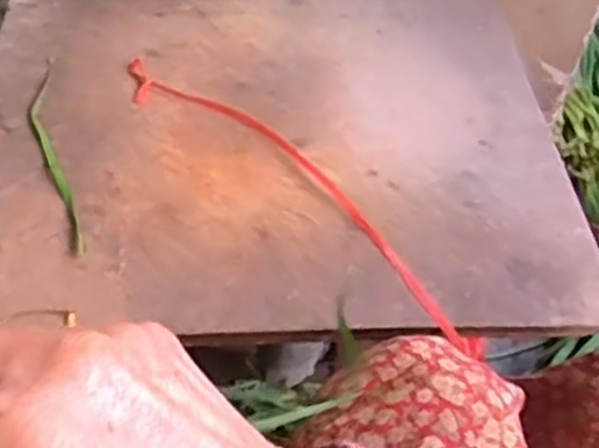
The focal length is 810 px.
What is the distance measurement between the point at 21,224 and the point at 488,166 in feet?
1.069

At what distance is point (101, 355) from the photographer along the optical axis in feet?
0.647

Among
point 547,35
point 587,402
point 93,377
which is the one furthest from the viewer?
point 547,35

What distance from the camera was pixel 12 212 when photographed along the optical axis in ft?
1.726

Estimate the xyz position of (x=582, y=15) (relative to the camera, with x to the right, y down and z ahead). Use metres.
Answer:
(0.300, -0.221, 0.855)

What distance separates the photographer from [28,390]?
187 millimetres

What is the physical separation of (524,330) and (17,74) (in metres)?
0.408

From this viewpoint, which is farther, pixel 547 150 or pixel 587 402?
pixel 547 150

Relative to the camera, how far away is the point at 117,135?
57.5 cm

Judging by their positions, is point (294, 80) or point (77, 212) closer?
point (77, 212)

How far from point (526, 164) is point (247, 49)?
23.8 centimetres

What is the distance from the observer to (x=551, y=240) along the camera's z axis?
0.549 metres

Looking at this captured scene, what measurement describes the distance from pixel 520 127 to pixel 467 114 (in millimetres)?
41

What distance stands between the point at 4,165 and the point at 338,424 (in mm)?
294

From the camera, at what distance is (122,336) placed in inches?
8.24

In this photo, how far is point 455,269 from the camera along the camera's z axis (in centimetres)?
52.7

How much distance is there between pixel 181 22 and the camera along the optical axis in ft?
2.187

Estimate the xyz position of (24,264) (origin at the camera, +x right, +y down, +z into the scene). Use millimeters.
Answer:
(-170, 25, 501)

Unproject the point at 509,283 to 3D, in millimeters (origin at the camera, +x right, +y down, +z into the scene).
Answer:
(134, 38, 523)

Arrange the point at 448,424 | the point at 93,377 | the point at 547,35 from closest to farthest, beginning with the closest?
the point at 93,377, the point at 448,424, the point at 547,35

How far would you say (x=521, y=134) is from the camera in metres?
0.608

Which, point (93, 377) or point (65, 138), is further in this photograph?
point (65, 138)

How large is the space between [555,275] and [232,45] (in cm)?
30.9
